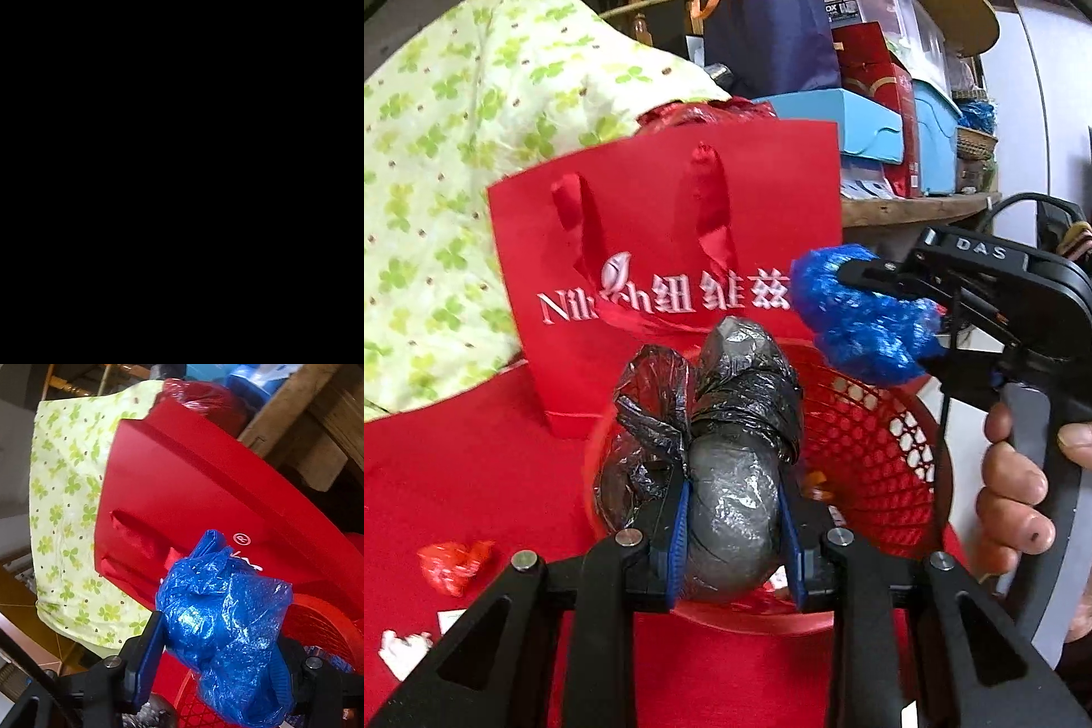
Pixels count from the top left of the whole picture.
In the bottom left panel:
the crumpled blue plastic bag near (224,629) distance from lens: 9.0 cm
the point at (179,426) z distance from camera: 18.2 cm
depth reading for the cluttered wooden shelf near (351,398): 24.9 cm
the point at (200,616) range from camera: 9.8 cm
